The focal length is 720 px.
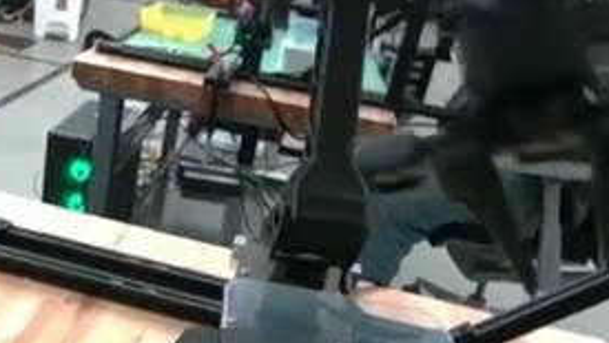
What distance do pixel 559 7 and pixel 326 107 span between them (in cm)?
31.4

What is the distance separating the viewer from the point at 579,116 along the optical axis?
395 mm

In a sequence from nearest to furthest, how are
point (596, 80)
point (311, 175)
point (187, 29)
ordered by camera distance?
1. point (596, 80)
2. point (311, 175)
3. point (187, 29)

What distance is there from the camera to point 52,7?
5.195 m

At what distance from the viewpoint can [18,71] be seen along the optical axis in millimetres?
4629

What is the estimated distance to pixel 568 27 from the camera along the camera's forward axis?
1.266 feet

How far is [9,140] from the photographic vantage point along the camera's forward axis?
3.471 meters

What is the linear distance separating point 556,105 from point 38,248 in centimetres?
55.1

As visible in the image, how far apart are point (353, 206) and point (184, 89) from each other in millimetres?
1124

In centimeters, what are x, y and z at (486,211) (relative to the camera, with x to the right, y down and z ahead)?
(9.2, 2.2, 40.1)

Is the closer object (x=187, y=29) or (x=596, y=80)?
(x=596, y=80)

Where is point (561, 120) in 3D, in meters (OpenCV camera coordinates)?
(0.126, -0.024, 0.399)

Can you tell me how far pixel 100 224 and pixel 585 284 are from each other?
51.8 centimetres

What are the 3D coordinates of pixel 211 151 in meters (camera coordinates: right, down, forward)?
(-0.396, -0.083, 3.018)

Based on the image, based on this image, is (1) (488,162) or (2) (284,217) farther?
(2) (284,217)

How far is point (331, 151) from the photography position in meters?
0.679

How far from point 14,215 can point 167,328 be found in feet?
0.870

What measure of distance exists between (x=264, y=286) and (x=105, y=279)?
0.551 ft

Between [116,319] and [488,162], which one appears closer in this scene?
[488,162]

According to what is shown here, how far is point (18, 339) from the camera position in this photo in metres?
0.608

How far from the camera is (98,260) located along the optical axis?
2.459ft

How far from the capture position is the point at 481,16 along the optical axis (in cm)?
39.4

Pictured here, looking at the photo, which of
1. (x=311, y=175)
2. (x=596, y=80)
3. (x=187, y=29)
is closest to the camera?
(x=596, y=80)
